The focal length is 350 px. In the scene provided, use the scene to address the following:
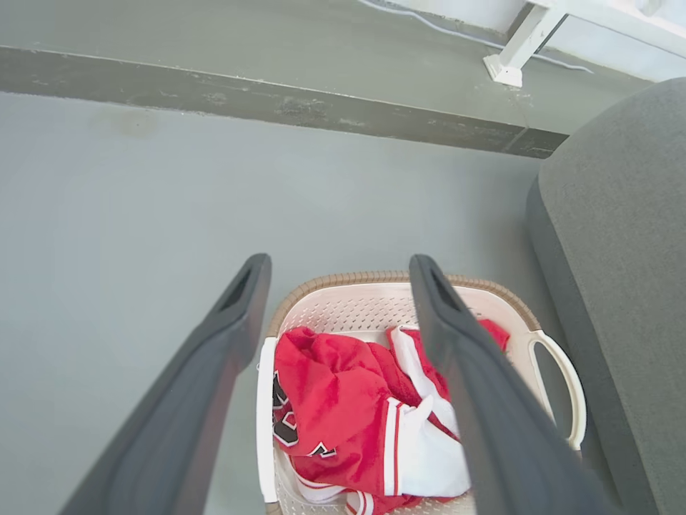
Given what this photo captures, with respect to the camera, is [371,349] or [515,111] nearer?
[371,349]

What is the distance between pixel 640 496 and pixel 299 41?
0.766 metres

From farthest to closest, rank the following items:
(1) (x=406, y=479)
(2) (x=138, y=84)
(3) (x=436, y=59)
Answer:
(3) (x=436, y=59)
(2) (x=138, y=84)
(1) (x=406, y=479)

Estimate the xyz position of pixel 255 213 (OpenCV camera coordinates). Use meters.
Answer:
(-0.122, -0.062, 0.483)

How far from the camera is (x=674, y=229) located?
363 mm

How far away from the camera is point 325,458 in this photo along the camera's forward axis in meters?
0.336

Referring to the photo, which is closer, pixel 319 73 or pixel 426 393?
pixel 426 393

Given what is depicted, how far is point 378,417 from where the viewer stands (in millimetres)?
353

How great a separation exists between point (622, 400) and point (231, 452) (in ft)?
1.437

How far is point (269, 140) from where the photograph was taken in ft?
1.786

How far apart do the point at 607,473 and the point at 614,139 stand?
41.5 centimetres

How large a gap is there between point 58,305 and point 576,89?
105.0 cm

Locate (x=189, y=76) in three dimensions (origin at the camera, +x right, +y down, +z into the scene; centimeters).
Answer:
(-21.6, -25.4, 47.0)

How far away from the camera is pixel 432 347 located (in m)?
0.087

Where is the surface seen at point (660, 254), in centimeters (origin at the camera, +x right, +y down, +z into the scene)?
(33.7, -0.3, 37.3)

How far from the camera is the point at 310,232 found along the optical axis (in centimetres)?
49.7

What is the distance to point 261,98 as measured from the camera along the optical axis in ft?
1.700

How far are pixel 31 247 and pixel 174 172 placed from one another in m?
0.190

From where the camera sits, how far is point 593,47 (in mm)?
871

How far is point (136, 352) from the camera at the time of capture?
1.214 ft

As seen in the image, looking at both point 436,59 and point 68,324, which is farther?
point 436,59

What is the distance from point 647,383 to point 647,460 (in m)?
0.084

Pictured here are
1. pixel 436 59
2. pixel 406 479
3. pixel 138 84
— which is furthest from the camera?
pixel 436 59
